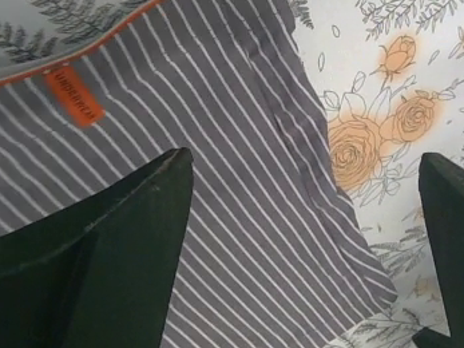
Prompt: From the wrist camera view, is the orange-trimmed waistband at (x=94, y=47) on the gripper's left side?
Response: yes

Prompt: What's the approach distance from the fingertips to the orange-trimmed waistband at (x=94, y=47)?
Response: approx. 46 millimetres

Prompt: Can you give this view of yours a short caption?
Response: Striped grey garment with orange trim on a floral cloth.

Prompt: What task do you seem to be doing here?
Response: I seem to be handling a striped piece of clothing laid on a flat surface, perhaps to fold or pick it up.

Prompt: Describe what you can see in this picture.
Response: A dark grey garment with light stripes and an orange-edged band lies on a floral-patterned cloth, with dark gripper fingers at the left and right.

